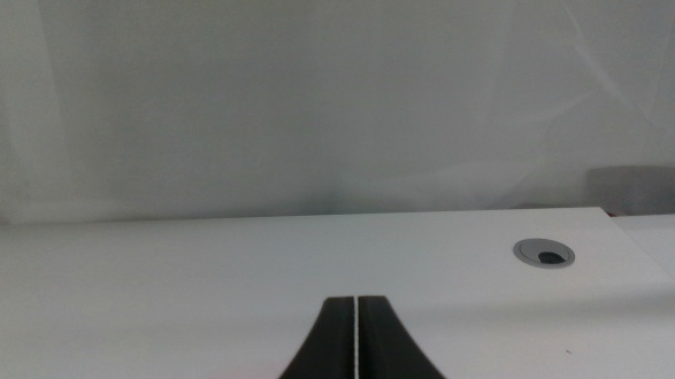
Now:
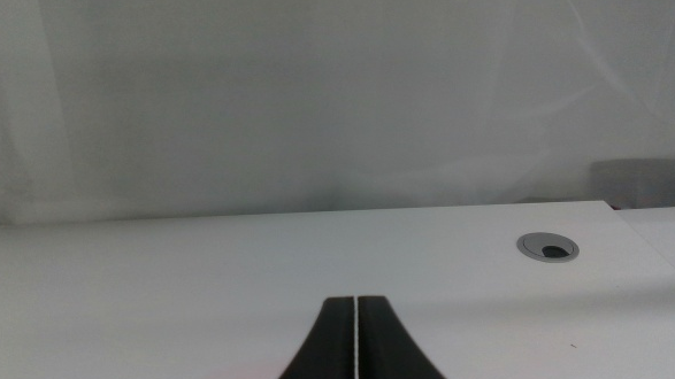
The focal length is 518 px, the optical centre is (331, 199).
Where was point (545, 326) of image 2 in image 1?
[541, 332]
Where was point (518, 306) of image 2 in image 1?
[514, 311]
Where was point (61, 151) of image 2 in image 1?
[59, 151]
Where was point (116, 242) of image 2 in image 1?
[113, 244]
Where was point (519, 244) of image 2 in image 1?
[515, 249]
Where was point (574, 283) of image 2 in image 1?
[570, 289]
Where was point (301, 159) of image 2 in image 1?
[299, 162]
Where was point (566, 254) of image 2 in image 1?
[562, 260]
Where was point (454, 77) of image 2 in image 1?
[453, 83]
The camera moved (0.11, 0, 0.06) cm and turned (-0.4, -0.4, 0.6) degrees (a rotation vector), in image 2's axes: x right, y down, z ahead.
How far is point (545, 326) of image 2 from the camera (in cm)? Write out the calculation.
Match in image 1: (541, 332)
Lens distortion: small
With the camera's turn undone = (541, 332) rotated by (0.4, 0.4, -0.6) degrees = (546, 326)
Shift in x = 546 − 545 = 1 px, too small to triangulate
Depth by eye ≈ 40.1 cm
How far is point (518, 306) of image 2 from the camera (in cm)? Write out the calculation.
Match in image 1: (514, 311)
Lens distortion: small
With the camera's turn undone = (514, 311) rotated by (0.4, 0.4, -0.6) degrees = (519, 306)
Shift in x = 519 − 518 = 1 px, too small to triangulate
Depth by eye ≈ 42.6 cm
